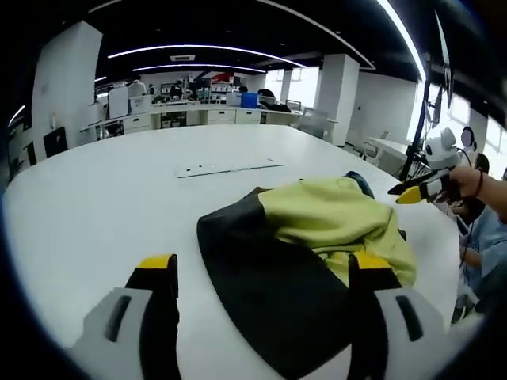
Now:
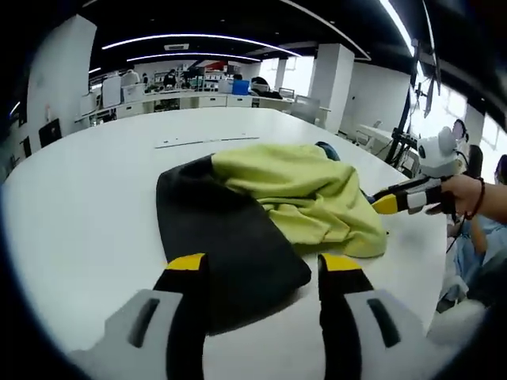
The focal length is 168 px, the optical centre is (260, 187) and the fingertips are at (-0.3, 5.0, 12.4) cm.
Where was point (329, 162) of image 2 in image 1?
[369, 202]
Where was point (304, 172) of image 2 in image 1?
[352, 218]
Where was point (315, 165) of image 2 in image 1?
[359, 208]
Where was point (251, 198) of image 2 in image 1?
[305, 247]
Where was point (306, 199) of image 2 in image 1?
[354, 245]
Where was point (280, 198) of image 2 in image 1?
[333, 246]
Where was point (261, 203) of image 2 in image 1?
[317, 252]
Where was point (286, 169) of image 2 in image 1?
[335, 214]
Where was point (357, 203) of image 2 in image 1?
[397, 243]
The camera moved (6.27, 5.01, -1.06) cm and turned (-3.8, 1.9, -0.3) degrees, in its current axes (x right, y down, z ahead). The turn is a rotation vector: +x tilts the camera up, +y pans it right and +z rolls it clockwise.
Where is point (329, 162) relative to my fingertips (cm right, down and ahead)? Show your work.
Match in image 1: (369, 202)
Lens distortion: too large to triangulate
Depth ≈ 25.8 cm
Right of the camera ≈ 11.4 cm
Down from the camera ≈ -4.1 cm
Offset = (right, down, depth) − fingertips = (11.4, -4.1, 25.8) − (-0.3, 5.0, 12.4) = (11.7, -9.1, 13.4) cm
Would the fingertips close on that exact spot? no
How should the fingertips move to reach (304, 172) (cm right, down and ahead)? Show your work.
Match in image 1: (352, 218)
Lens distortion: too large to triangulate
Depth ≈ 23.4 cm
Right of the camera ≈ 6.3 cm
Down from the camera ≈ -2.0 cm
Offset = (right, down, depth) − fingertips = (6.3, -2.0, 23.4) − (-0.3, 5.0, 12.4) = (6.6, -7.0, 11.0) cm
Would the fingertips close on that exact spot? no
